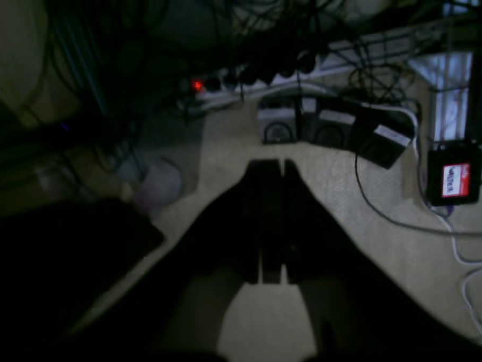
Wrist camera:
### Is a red label in the frame? True or false?
True

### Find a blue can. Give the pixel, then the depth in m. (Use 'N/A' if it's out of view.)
N/A

